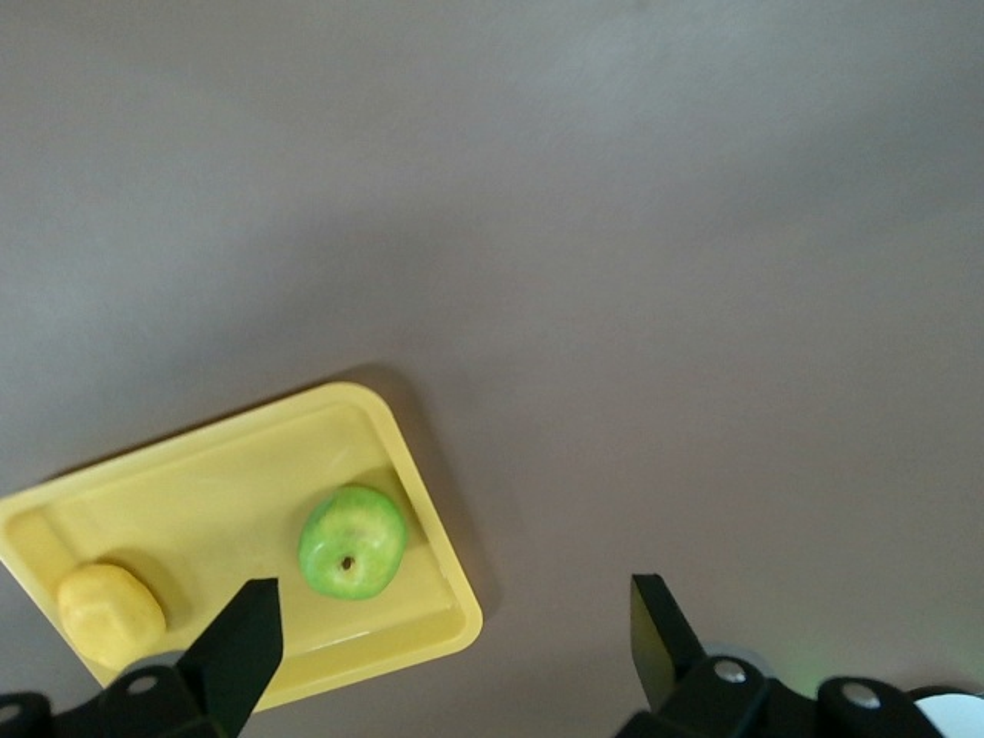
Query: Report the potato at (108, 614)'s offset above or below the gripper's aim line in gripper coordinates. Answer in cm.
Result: Down: 16.1 centimetres.
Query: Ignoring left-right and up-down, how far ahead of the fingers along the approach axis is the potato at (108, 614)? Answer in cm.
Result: 27.9 centimetres.
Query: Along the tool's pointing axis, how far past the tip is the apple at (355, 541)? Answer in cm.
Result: 24.9 centimetres.
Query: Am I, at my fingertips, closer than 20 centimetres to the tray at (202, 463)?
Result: No.
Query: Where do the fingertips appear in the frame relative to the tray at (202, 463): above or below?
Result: Below.
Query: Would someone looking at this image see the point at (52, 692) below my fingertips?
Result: Yes.
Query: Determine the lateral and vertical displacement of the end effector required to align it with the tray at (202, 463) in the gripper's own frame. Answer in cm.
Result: Left: 21.4 centimetres and down: 4.6 centimetres.
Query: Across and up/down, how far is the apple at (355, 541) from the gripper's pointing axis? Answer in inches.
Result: Left: 3.4 inches and down: 3.6 inches.
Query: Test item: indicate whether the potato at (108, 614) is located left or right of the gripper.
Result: Left.
